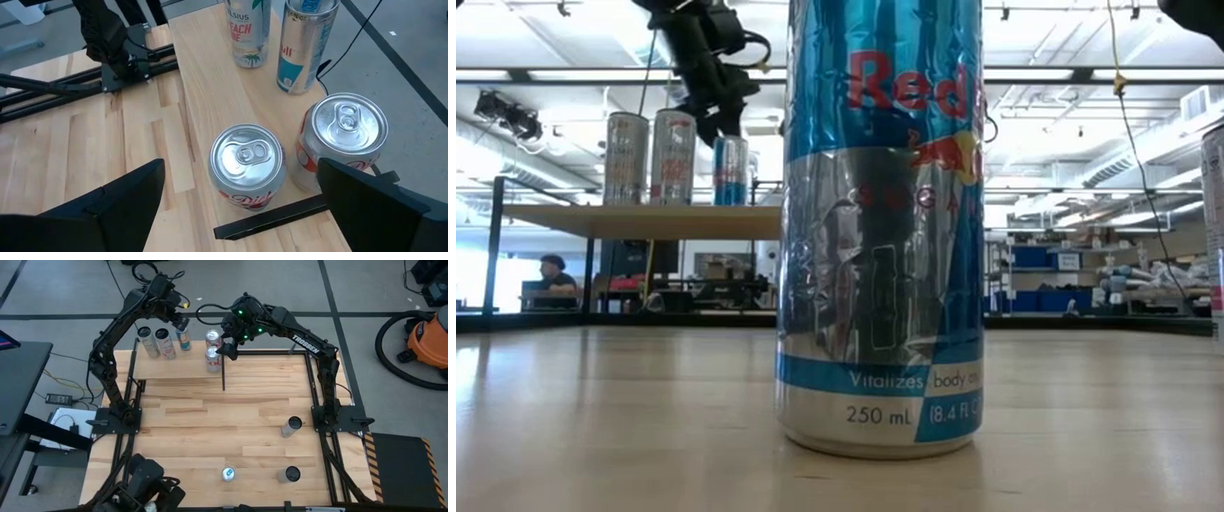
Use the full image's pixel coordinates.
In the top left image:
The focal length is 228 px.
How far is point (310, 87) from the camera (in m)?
0.316
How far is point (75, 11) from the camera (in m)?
2.133
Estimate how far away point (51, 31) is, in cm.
204.1
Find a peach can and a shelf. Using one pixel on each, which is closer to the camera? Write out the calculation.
Peach can: pixel (248, 31), depth ≈ 29.4 cm
Shelf: pixel (210, 105), depth ≈ 34.5 cm
Depths: 29.4 < 34.5
Answer: peach can
